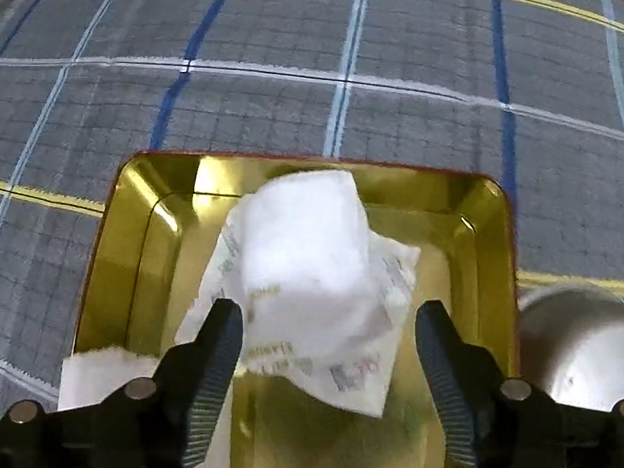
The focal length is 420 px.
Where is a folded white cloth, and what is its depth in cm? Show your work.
Location: (306, 244)
Endpoints: (278, 375), (357, 188)
Size in the image = sqrt((357 - 278)**2 + (375 - 188)**2) = 203 px
Real size ~ 8.4 cm
Depth = focal length * real size / size in the image = 420 * 8.4 / 203 = 17.4 cm
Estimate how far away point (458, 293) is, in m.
0.193
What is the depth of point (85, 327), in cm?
14.6
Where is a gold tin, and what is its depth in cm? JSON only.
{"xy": [130, 237], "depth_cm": 18.1}
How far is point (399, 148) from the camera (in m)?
0.228
